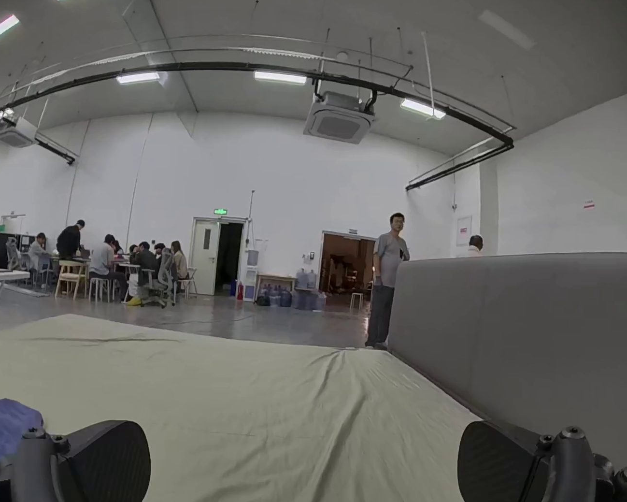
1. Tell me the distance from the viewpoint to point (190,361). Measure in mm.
916 mm
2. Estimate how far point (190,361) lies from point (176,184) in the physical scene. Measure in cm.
710.5 cm
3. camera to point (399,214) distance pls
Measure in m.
3.382 m
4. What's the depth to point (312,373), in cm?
98.0 cm
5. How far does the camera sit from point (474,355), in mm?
741 mm
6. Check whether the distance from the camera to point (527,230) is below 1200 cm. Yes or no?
yes
